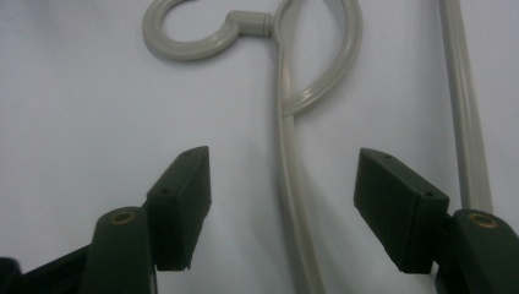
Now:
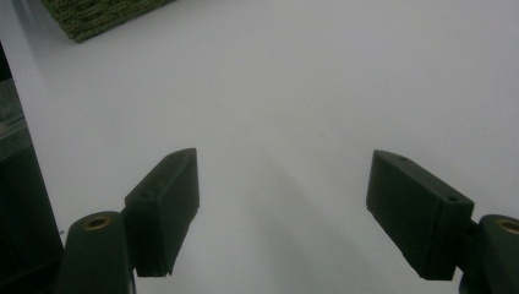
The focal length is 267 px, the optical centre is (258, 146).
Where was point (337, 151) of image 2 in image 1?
[360, 121]
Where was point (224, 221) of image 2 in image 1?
hidden
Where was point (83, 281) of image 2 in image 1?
on the gripper
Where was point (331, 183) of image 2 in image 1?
[347, 165]
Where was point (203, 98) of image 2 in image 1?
[184, 25]
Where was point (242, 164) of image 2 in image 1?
[229, 126]
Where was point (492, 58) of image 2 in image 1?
out of view
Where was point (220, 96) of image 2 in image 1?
[208, 24]
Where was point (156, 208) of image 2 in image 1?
on the gripper
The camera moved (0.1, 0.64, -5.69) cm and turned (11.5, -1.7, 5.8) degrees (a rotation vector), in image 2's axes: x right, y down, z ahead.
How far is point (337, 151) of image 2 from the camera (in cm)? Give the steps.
Match in image 1: (360, 121)
Lens distortion: small
Without the rotation = (360, 121) rotated by (-11.5, 1.7, -5.8) degrees = (369, 164)
Parallax in x = 369 − 337 = 32 px
Pixels from centre = 369 − 258 = 111 px
Depth = (focal length × move right − pixels from centre × move ahead) ÷ parallax = (267 × 0.1 − 111 × (-5.69)) ÷ 32 = (26.7 − (-631.59)) ÷ 32 = 658.29 ÷ 32 = 20.6 cm
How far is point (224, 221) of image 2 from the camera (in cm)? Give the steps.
Match in image 1: hidden, so can't triangulate
Depth by eye ≈ 18.1 cm
